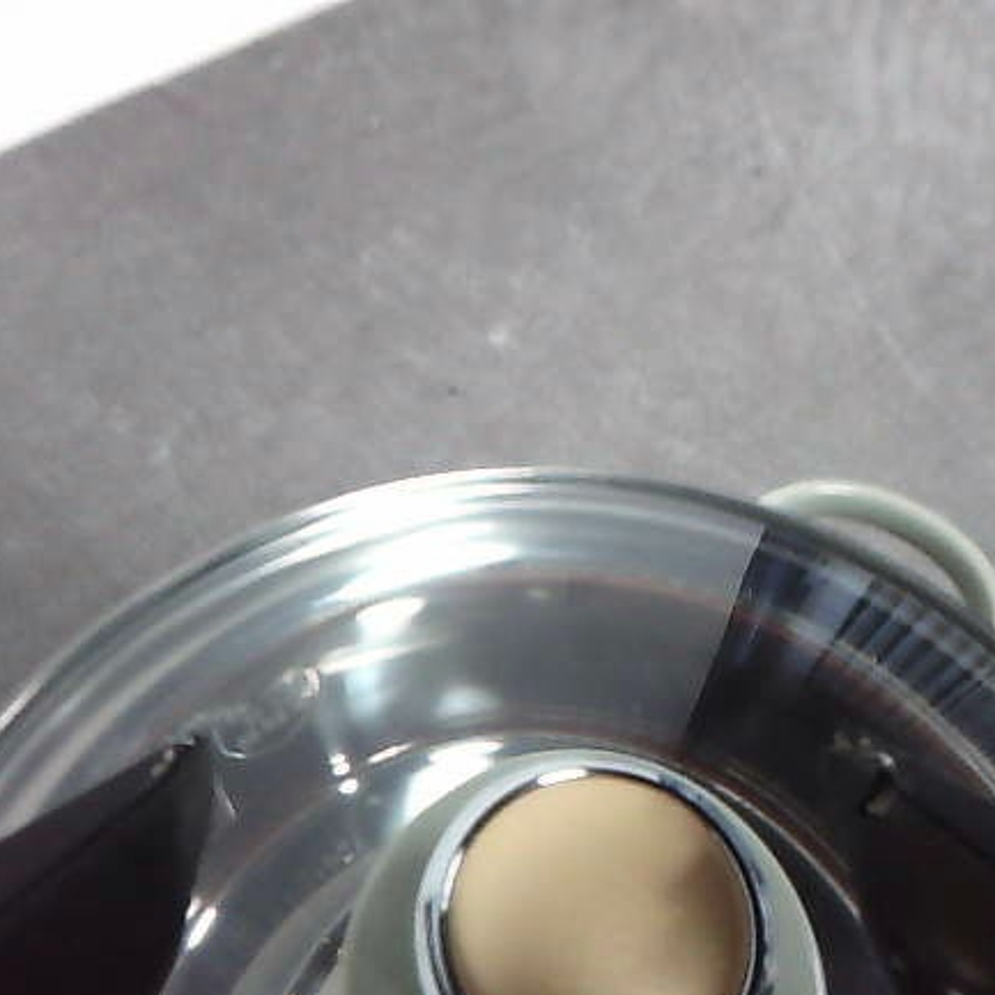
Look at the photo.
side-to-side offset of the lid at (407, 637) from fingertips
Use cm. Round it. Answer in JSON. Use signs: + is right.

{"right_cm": -3}

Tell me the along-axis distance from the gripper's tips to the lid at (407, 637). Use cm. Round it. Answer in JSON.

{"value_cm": 11}

